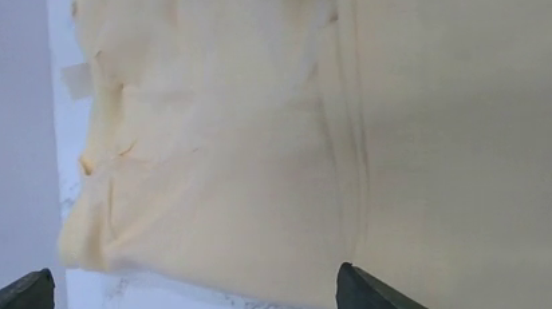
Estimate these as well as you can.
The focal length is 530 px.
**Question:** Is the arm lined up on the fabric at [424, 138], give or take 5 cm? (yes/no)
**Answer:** No

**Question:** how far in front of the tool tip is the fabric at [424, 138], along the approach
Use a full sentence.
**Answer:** Moving straight along its axis, the tool tip reaches the level of the fabric at [424, 138] after 6.7 cm.

